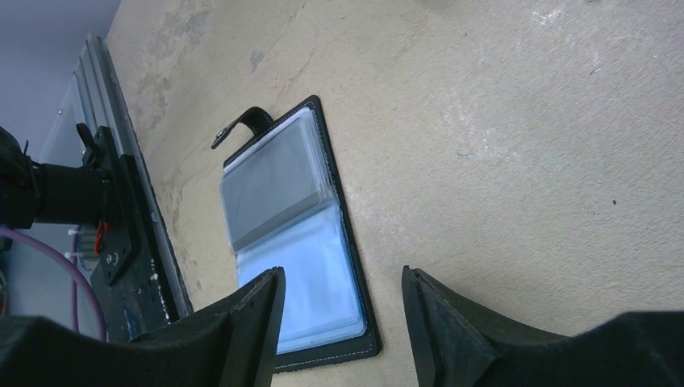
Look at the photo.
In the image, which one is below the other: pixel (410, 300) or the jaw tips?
Pixel (410, 300)
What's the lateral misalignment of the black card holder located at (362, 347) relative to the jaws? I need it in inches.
0.4in to the right
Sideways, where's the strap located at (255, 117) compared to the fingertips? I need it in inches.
2.5in to the left
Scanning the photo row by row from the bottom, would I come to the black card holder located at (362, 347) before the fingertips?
Yes
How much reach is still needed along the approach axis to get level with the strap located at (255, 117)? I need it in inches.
Approx. 5.1in
